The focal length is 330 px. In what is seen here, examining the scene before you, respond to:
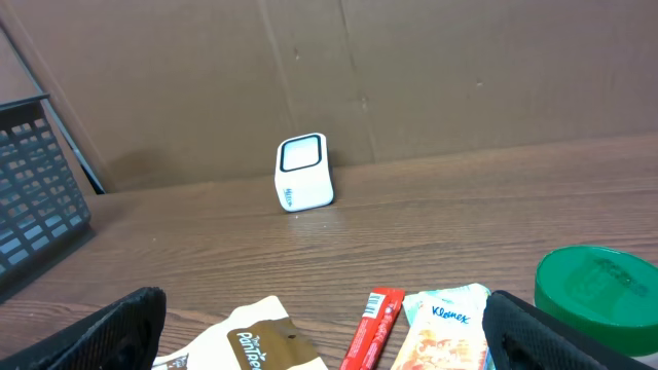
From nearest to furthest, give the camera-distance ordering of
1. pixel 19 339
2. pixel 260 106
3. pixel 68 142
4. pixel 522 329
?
pixel 522 329 < pixel 19 339 < pixel 260 106 < pixel 68 142

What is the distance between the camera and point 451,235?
39.3 centimetres

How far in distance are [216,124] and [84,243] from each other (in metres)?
0.351

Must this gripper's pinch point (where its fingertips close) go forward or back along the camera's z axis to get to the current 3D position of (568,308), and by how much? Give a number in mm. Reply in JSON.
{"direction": "forward", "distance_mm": 84}

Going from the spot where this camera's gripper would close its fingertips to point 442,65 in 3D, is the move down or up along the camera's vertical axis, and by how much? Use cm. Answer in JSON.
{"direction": "up", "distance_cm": 22.4}

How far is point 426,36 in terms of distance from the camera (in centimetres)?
51.8

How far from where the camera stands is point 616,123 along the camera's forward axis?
495mm

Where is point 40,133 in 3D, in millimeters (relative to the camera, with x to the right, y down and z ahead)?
(-503, -89, 582)

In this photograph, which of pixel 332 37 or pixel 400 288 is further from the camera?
pixel 332 37

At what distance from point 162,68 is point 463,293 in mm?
721

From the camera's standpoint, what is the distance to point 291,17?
0.570m

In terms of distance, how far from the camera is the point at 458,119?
0.564 m

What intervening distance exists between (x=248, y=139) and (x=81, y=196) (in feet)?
1.128

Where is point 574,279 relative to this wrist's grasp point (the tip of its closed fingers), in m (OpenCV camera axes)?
(0.147, 0.022, 0.101)

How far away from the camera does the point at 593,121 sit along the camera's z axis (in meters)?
0.502

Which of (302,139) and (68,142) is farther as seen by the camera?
(68,142)

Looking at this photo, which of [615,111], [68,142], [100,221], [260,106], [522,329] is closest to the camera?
[522,329]

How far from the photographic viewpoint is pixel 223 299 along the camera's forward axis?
0.396 meters

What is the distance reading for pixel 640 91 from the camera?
0.468m

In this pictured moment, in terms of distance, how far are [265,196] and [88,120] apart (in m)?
0.589

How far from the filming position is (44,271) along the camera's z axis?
581 millimetres

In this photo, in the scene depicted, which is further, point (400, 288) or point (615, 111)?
point (615, 111)

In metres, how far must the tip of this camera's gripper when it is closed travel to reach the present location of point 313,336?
0.246

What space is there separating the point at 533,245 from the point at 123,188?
1.010 m

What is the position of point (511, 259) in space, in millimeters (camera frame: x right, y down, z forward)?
(188, 77, 336)

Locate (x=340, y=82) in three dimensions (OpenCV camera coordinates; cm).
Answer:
(2.6, -18.1, 59.7)

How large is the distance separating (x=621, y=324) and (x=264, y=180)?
2.040 feet
